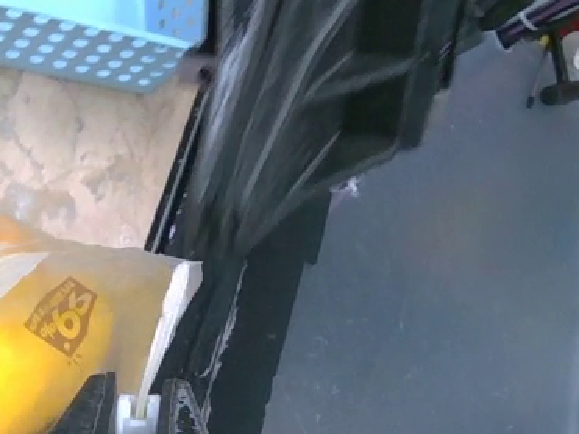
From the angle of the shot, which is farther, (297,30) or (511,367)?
(511,367)

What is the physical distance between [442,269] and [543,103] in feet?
0.948

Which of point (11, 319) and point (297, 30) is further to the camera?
point (11, 319)

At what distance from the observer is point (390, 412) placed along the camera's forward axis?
54.5 centimetres

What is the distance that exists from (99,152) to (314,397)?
235 millimetres

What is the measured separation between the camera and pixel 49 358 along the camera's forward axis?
6.77 inches

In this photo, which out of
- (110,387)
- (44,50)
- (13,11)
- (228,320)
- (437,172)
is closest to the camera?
(110,387)

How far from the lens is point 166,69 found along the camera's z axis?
16.66 inches

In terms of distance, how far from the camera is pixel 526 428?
2.167ft

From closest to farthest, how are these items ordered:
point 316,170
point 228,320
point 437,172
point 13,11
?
1. point 316,170
2. point 13,11
3. point 228,320
4. point 437,172

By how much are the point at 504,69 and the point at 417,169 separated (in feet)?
0.690

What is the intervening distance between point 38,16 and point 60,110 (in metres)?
0.089

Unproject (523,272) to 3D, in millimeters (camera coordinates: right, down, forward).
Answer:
(228, 57, 713)

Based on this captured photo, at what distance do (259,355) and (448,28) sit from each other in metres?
0.323

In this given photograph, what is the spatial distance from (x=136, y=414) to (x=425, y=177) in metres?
0.553

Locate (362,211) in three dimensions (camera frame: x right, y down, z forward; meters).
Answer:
(0.058, -0.003, 0.578)

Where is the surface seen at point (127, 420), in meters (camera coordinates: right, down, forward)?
(-0.028, 0.035, 0.111)

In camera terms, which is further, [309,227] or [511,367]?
[511,367]

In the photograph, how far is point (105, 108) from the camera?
1.459ft

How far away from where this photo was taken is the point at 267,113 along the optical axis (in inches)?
5.32

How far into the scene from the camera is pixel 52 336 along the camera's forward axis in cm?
17.4

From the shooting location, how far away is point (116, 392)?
12.3 centimetres

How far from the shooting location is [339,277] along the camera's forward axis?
21.34 inches
